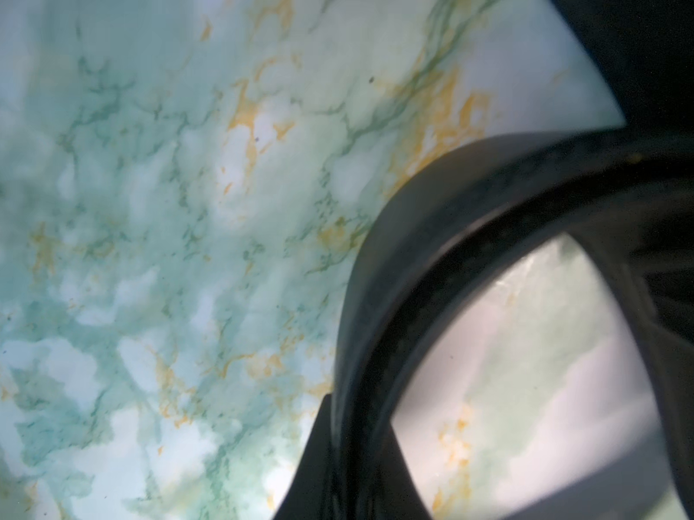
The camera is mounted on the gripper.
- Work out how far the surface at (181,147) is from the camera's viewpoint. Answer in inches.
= 3.0
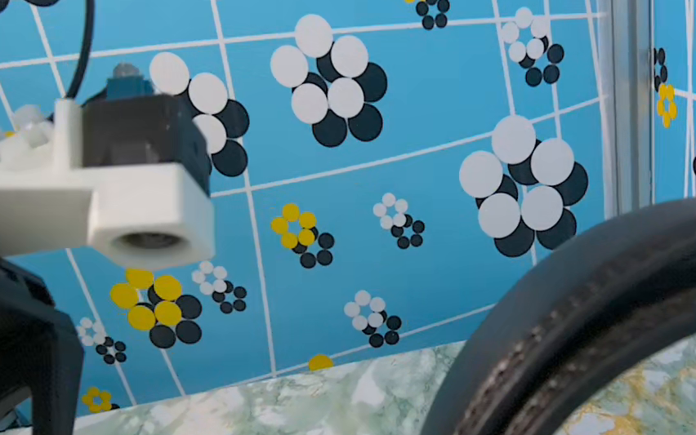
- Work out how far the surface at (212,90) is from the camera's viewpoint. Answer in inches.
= 23.1
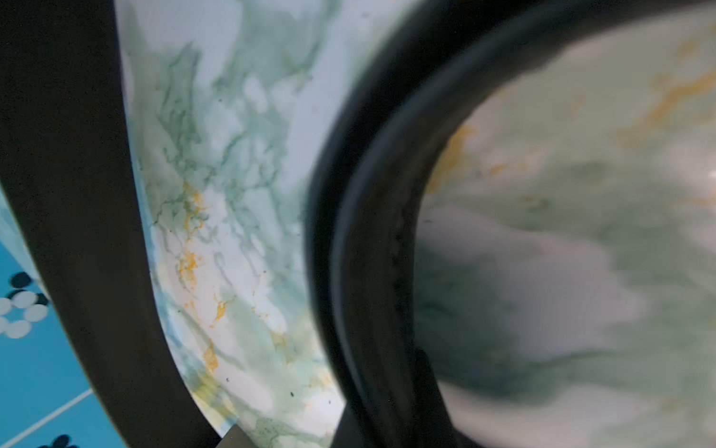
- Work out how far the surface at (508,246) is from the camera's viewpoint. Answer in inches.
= 2.5
